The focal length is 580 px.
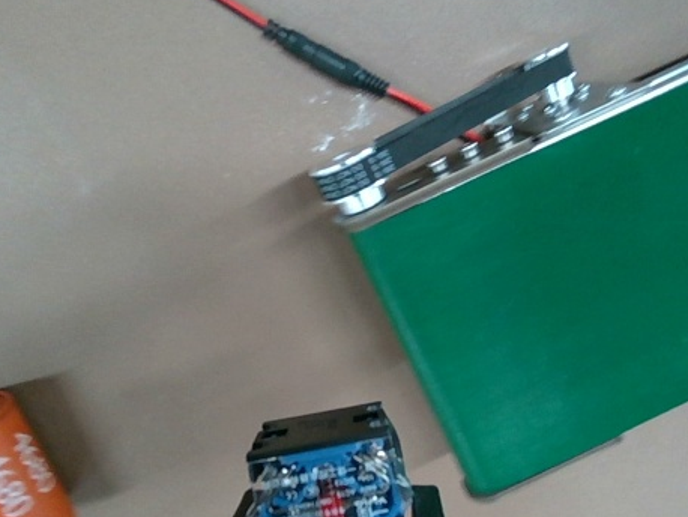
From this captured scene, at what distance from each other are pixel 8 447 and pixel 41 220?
0.11 meters

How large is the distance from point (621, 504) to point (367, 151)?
318mm

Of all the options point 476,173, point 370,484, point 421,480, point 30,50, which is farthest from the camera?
point 421,480

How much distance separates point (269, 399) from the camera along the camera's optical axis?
12.69 inches

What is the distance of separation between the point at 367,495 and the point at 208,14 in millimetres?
220

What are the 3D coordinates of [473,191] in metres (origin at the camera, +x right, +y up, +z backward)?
(0.051, 0.026, -0.229)

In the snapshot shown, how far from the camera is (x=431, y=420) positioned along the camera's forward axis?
1.114ft

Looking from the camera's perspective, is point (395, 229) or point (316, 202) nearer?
point (395, 229)

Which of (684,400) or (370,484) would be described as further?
(684,400)

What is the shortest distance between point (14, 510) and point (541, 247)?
277 mm

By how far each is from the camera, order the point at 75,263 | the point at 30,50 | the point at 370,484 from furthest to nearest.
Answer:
the point at 75,263
the point at 30,50
the point at 370,484

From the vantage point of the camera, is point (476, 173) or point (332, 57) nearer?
point (476, 173)

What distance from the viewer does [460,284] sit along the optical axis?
0.24 m

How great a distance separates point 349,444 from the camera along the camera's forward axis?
0.427 ft

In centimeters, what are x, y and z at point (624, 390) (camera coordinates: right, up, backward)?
(13.2, -6.2, -26.2)

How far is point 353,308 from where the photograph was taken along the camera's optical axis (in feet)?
1.03

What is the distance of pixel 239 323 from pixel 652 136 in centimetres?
21.2

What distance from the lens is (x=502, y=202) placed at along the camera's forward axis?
231mm

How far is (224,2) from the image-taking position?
26.2 centimetres

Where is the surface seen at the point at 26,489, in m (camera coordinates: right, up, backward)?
(-0.156, -0.113, -0.286)

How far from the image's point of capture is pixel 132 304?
11.73 inches

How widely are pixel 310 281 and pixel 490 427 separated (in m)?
0.12

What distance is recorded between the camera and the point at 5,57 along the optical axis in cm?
26.0
